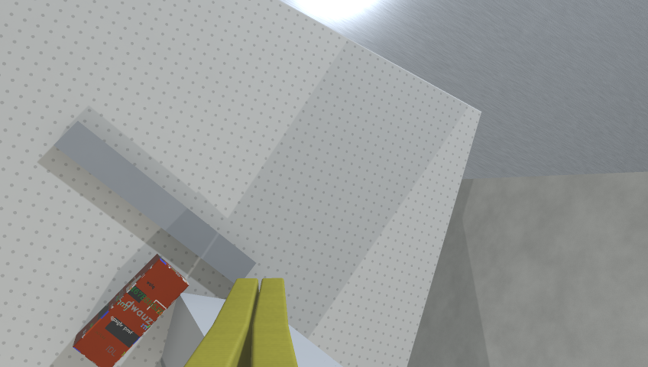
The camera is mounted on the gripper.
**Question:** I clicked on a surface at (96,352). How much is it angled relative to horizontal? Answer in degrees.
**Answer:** 0

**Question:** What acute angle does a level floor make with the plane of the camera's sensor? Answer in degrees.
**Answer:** 23

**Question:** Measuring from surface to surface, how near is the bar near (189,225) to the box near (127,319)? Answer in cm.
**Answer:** 2

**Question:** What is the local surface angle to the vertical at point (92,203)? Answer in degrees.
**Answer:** 90

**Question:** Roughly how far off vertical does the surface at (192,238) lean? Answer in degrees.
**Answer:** 90

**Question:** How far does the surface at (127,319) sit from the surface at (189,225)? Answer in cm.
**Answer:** 9

